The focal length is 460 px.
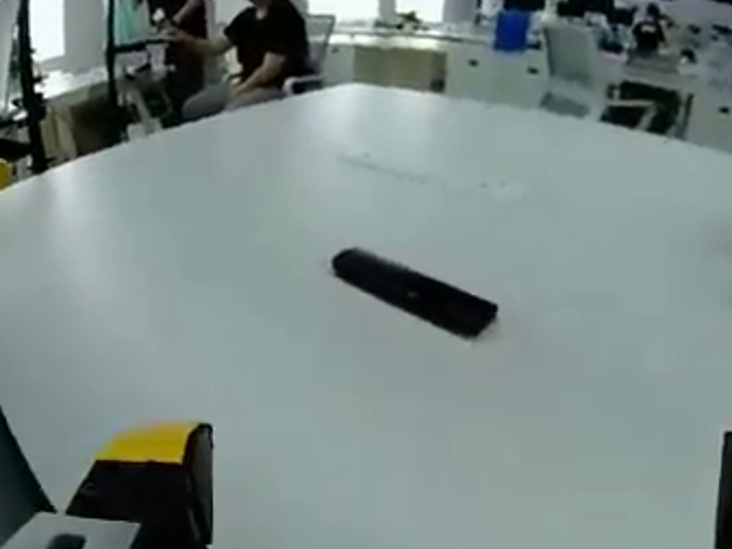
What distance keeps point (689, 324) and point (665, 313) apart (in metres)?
0.024

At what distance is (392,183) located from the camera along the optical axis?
59.1 cm

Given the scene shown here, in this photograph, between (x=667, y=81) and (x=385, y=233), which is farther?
(x=667, y=81)

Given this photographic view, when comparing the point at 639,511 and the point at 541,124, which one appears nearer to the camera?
the point at 639,511

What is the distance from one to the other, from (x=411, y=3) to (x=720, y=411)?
5.434 m

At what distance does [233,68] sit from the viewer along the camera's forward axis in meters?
2.140

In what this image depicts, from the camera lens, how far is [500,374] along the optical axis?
0.297 m

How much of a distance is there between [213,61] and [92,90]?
0.689 m

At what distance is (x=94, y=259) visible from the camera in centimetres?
42.9

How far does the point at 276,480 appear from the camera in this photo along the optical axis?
233 millimetres

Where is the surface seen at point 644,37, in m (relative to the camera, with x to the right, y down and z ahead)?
(2.531, -2.189, 3.273)

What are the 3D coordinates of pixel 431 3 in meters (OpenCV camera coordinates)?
(0.645, -3.113, 4.588)

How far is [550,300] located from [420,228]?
16.9cm

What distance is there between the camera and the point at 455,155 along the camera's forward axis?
0.701 m

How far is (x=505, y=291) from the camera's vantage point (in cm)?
37.9

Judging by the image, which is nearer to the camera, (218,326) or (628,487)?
(628,487)

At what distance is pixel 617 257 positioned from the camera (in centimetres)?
41.8

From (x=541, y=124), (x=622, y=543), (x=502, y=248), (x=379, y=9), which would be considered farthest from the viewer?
(x=379, y=9)

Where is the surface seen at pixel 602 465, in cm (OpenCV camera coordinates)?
(12.9, 11.6, 22.3)

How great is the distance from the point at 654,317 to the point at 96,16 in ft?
11.784

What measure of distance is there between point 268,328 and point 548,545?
24.3 cm

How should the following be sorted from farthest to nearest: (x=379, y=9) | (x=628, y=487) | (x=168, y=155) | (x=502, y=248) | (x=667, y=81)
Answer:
(x=379, y=9) → (x=667, y=81) → (x=168, y=155) → (x=502, y=248) → (x=628, y=487)

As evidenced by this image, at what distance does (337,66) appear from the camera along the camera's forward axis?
2.878 meters
